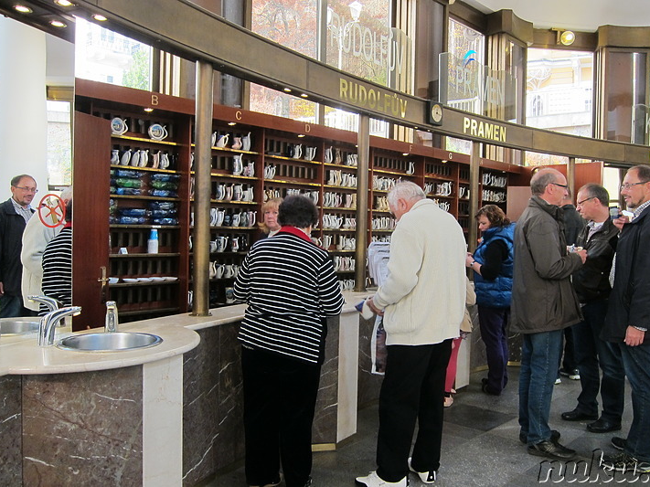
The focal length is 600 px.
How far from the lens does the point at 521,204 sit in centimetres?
1027

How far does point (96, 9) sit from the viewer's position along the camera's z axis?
2.69 metres

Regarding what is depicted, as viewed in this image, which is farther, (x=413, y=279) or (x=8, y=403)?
(x=413, y=279)

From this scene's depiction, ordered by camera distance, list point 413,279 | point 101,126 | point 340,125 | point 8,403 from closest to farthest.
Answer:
point 8,403, point 413,279, point 101,126, point 340,125

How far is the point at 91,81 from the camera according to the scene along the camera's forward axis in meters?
5.73

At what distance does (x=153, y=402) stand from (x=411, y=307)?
4.33ft

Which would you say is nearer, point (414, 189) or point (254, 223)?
point (414, 189)

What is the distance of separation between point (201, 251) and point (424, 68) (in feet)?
27.3

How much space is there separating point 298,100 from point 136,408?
6.02 metres

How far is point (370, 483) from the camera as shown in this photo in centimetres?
317

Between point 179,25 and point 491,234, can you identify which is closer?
point 179,25

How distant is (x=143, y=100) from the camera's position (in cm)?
604

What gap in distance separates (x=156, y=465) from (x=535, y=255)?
243cm

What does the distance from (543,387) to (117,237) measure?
461 cm

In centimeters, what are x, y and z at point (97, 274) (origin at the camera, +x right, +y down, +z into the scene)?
(-140, 19, 369)

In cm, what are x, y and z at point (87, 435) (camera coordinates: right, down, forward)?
(-97, 78, 245)

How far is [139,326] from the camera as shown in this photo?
3221 mm

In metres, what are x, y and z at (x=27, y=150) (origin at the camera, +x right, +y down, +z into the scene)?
(-1.58, -0.50, 3.21)

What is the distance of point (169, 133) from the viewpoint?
6.65 m

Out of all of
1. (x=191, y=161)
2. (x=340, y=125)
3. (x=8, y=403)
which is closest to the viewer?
(x=8, y=403)

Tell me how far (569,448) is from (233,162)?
4800mm

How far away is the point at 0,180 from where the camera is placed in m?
3.09

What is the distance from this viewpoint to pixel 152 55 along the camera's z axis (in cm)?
716
